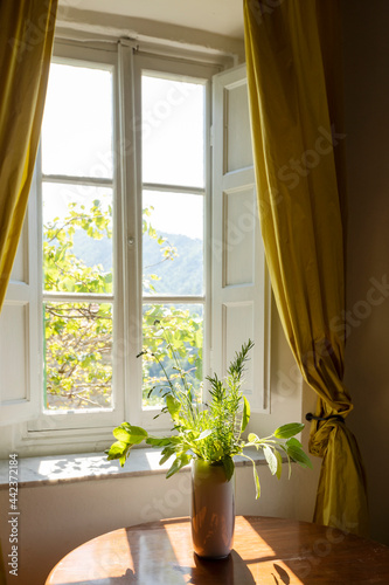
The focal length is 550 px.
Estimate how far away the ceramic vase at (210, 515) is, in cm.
146.3
